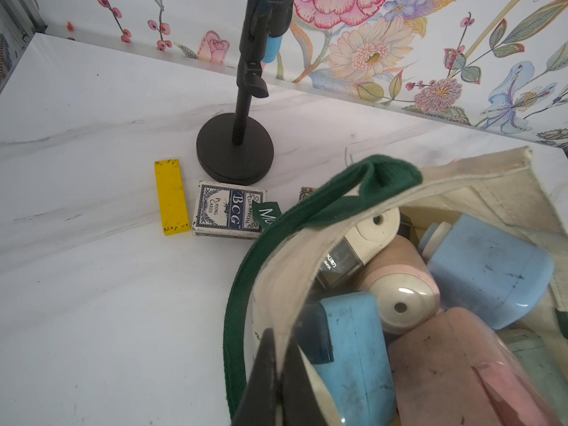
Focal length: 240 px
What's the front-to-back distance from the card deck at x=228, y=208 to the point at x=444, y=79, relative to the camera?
14.8 centimeters.

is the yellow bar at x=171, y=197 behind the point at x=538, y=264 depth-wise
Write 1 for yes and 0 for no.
1

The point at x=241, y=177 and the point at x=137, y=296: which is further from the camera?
The point at x=241, y=177.

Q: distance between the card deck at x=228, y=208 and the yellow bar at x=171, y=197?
7.0 centimeters.

